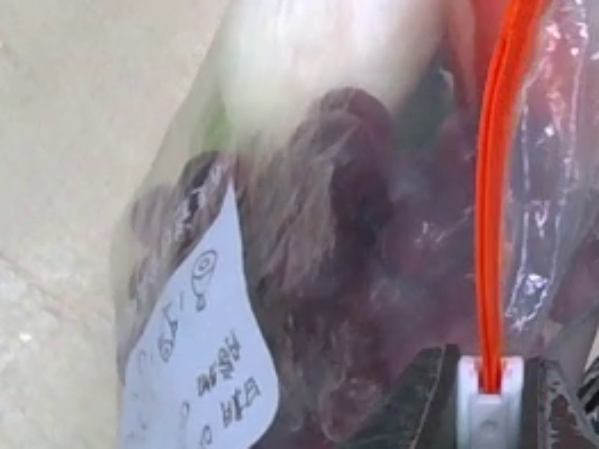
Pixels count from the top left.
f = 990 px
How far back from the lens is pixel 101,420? 40.2cm.
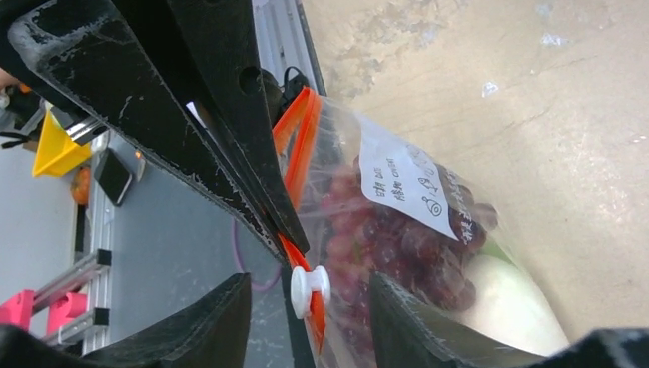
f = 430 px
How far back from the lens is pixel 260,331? 52.6cm.
